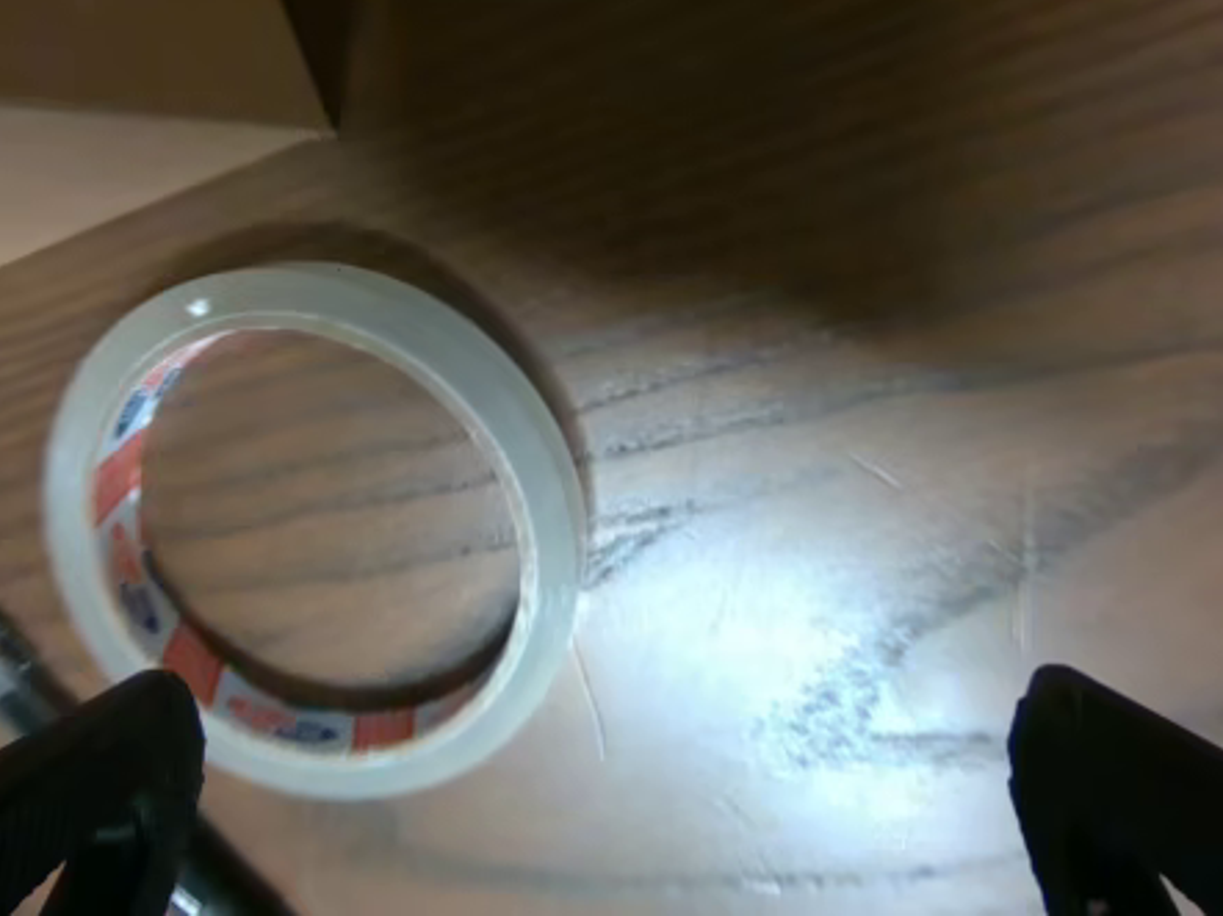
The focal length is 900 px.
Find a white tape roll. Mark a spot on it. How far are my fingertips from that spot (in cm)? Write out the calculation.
Where the fingertips would meet: at (595, 744), depth ≈ 9.5 cm
White tape roll: at (319, 751), depth ≈ 16.5 cm
Ahead = object depth − fingertip depth = 16.5 − 9.5 = 7.0 cm
Right of the fingertips ≈ -5.1 cm
Down from the fingertips ≈ 2.7 cm
Straight-line distance = √(ahead² + right² + down²) = √(7.0² + (-5.1)² + 2.7²) = 9.1 cm
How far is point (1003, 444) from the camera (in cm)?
14.0
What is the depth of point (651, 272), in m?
0.141
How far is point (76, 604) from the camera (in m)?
0.160
